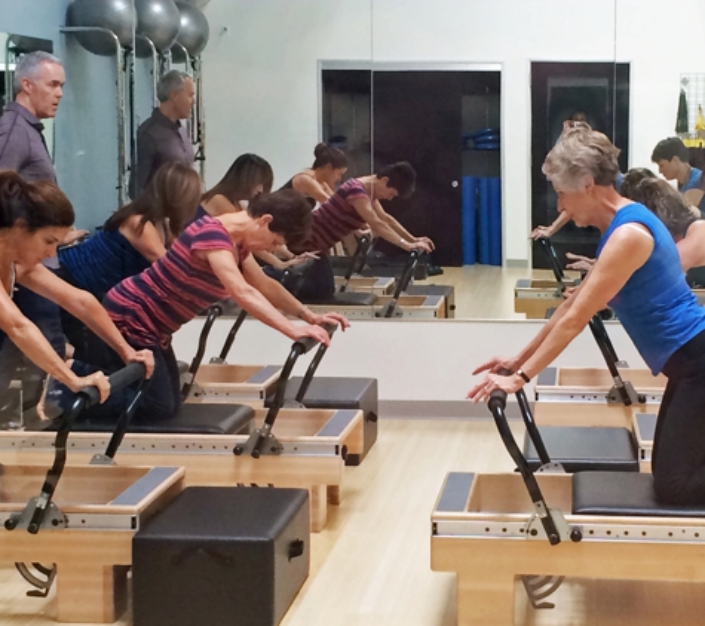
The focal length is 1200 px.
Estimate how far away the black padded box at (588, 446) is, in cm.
398.4
